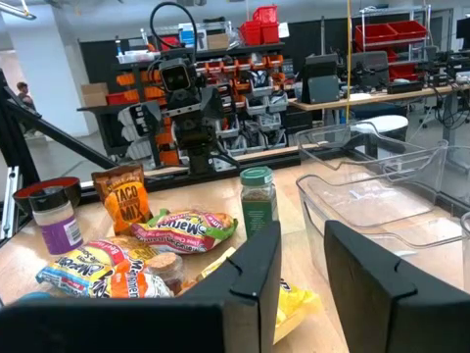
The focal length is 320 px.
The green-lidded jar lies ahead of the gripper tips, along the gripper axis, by 291 millimeters.
